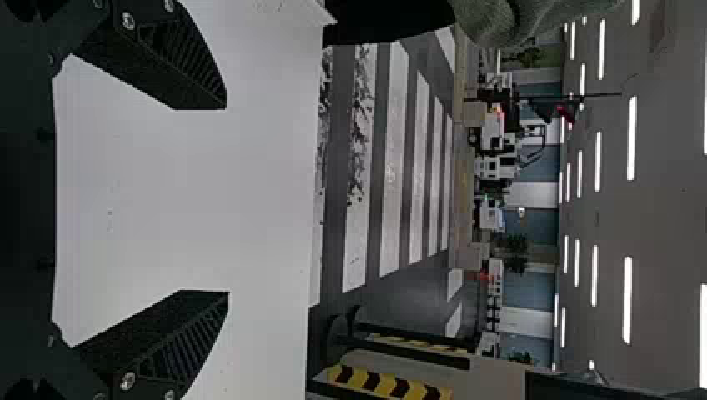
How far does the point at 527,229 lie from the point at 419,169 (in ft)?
35.185

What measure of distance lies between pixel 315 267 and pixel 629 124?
225.83 inches

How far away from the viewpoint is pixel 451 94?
20.179ft

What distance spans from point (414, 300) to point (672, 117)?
142.60 inches

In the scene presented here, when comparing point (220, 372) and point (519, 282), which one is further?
point (519, 282)

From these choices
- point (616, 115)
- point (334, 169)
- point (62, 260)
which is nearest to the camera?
point (62, 260)

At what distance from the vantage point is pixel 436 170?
5.254 m

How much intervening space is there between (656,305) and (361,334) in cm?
383.0

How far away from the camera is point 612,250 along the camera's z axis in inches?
245.32

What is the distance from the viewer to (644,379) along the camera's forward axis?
451.2 centimetres

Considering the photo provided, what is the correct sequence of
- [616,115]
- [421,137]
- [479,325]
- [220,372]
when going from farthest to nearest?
[479,325] > [616,115] > [421,137] > [220,372]

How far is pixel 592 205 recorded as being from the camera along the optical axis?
25.988 ft

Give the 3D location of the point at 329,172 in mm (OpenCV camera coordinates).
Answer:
(-191, -167, 2328)

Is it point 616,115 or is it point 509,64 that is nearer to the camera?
point 616,115

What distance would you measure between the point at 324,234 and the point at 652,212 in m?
4.479

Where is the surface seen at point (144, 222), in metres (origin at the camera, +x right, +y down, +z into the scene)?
(-0.231, 0.026, 0.388)

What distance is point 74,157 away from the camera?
1.061 feet

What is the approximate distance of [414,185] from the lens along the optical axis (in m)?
4.204

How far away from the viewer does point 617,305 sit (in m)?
5.805

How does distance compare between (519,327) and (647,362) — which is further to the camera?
(519,327)

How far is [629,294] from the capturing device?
206.48 inches

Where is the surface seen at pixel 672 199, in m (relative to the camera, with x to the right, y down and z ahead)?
(3.474, 0.008, 3.977)

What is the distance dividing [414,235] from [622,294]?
381.5 centimetres
